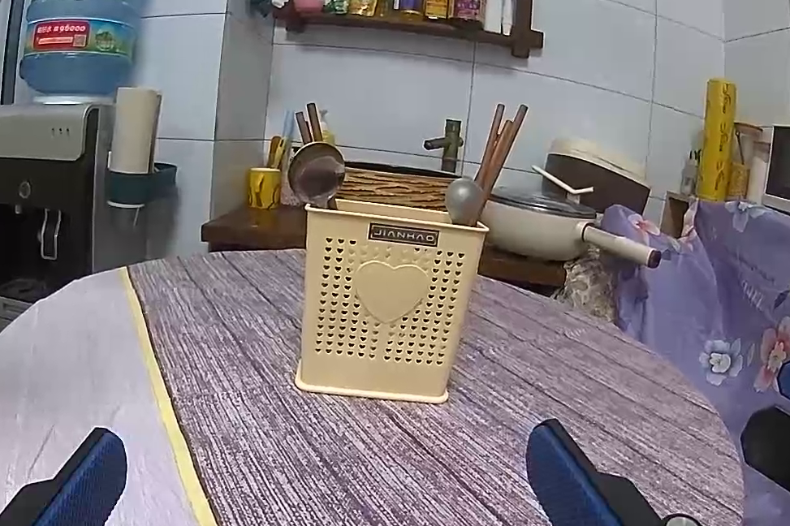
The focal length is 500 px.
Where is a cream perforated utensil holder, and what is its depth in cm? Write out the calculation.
Location: (388, 273)
Opposite edges: (304, 292), (466, 309)
Size in the image = sqrt((466 - 304)**2 + (309 - 292)**2) = 163 px
Physical size ~ 12.9 cm
Depth = focal length * physical size / size in the image = 500 * 12.9 / 163 = 39.6 cm
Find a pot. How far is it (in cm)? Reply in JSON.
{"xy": [528, 226], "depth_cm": 95.7}
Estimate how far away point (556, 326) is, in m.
0.62
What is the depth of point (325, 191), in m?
0.38
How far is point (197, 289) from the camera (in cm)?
62.7
